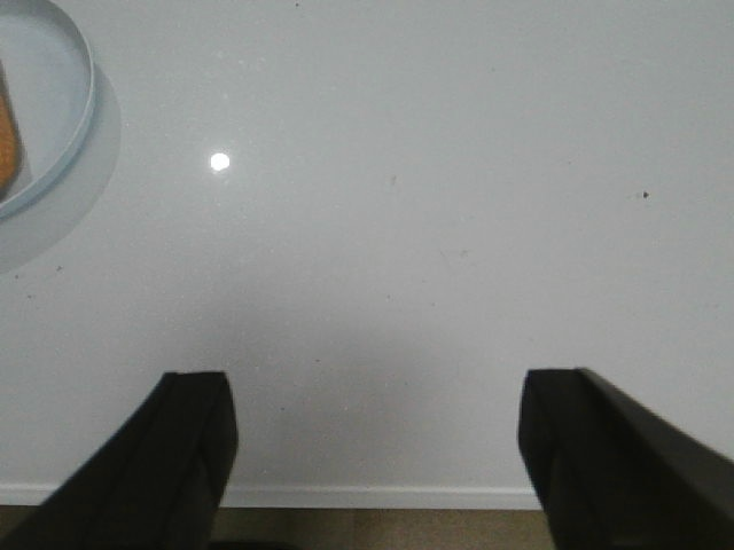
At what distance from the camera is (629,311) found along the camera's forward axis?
0.32 meters

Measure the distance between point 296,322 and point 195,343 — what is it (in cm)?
5.5

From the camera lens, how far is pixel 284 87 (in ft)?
1.21

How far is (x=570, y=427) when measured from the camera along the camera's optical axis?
0.09 metres

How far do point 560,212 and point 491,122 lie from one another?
0.239ft

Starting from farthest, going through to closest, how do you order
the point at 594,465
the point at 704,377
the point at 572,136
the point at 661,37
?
1. the point at 661,37
2. the point at 572,136
3. the point at 704,377
4. the point at 594,465

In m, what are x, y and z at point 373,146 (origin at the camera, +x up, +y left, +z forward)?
(0.072, -0.006, 0.352)

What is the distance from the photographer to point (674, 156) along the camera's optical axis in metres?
0.35

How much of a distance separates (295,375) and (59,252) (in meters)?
0.15

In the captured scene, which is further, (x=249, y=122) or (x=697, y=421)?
(x=249, y=122)

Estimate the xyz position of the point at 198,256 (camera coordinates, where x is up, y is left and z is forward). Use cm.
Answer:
(0.3, 9.5, 32.6)

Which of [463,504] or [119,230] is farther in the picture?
[119,230]

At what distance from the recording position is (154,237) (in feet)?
1.08

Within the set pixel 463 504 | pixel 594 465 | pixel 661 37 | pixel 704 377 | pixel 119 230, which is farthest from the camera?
pixel 661 37

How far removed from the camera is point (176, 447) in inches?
3.38

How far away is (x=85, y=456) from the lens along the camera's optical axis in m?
0.29

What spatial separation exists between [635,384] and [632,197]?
0.366 feet

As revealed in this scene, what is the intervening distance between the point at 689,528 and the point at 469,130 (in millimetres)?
312

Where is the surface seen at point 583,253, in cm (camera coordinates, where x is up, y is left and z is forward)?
(0.5, -12.7, 32.7)

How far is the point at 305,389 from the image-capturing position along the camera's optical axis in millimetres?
299

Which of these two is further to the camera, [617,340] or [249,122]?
[249,122]

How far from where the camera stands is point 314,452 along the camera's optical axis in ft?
0.94

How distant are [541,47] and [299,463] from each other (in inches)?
11.92
